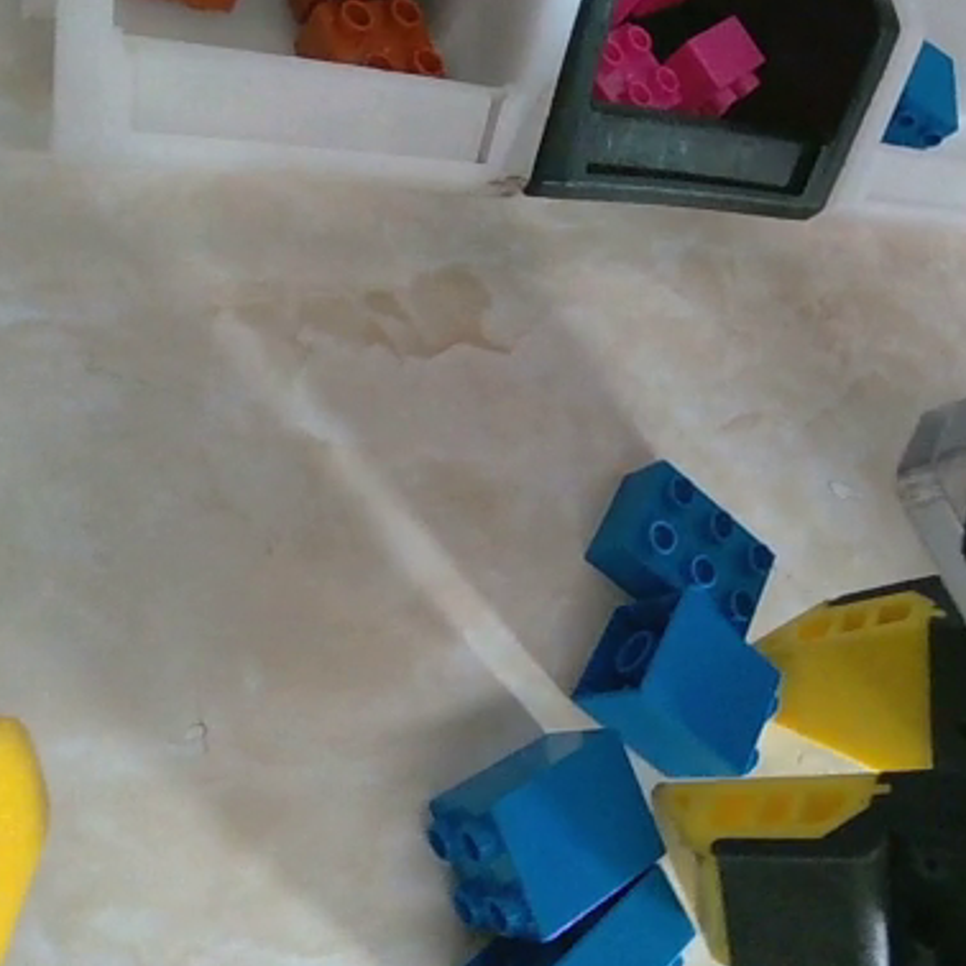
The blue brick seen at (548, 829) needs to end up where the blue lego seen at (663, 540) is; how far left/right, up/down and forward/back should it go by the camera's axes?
3.3 cm to the right / 5.7 cm up / 5.7 cm forward

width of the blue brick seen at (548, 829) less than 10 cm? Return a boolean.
true

